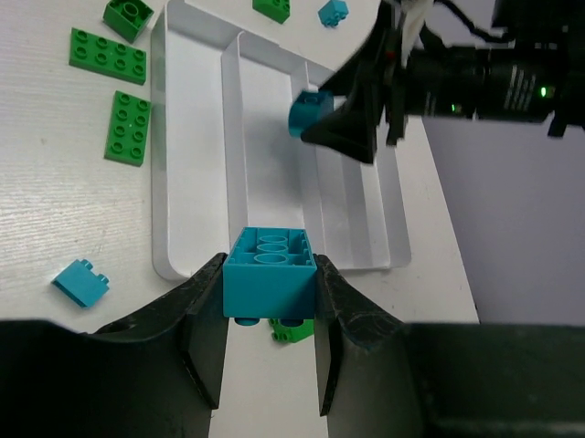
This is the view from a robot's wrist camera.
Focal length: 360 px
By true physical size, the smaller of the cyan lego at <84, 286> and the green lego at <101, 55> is the cyan lego.
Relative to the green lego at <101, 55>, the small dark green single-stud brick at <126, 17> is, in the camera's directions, 1.6 cm to the right, 4.3 cm up and 1.6 cm forward.
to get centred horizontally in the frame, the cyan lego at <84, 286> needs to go right.
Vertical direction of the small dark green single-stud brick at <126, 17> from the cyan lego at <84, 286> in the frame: up
